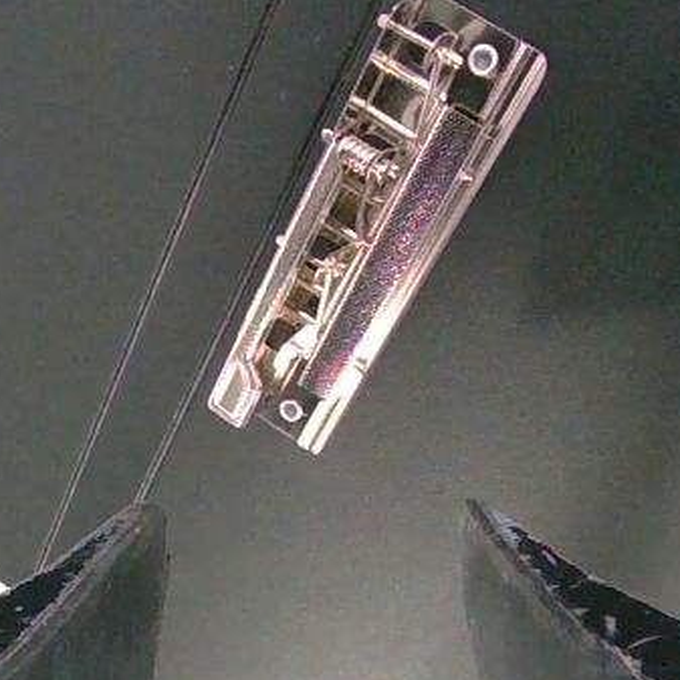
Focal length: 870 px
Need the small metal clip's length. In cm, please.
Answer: 10.0 cm
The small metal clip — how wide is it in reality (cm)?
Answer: 3.2 cm
